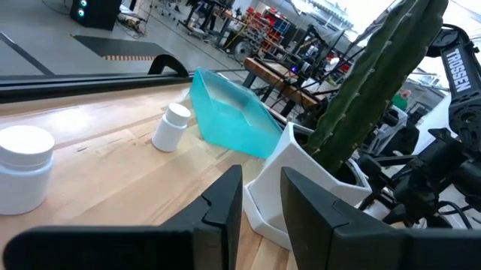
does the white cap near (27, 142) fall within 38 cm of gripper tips yep
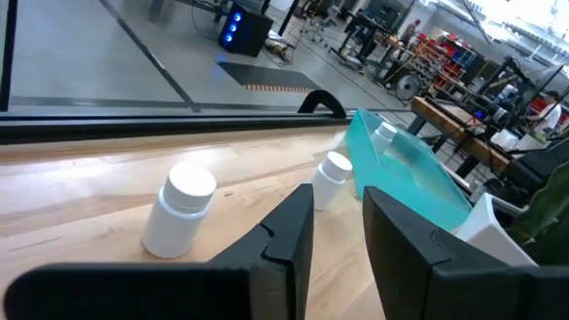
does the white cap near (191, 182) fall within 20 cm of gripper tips yep
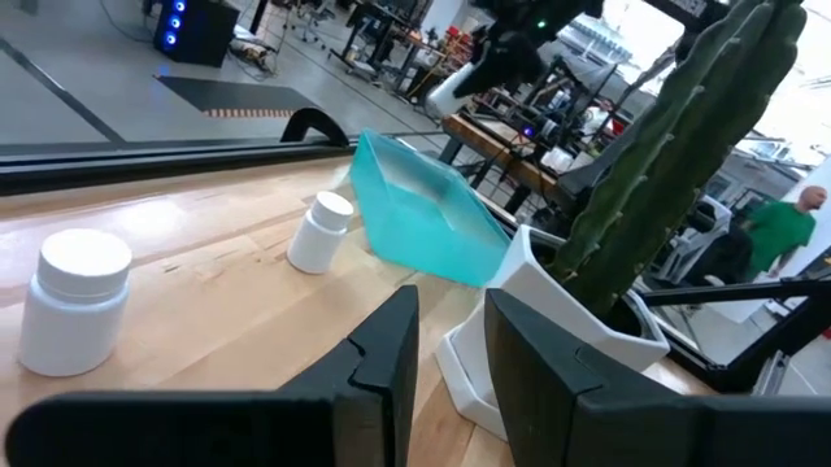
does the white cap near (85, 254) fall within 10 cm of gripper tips nope
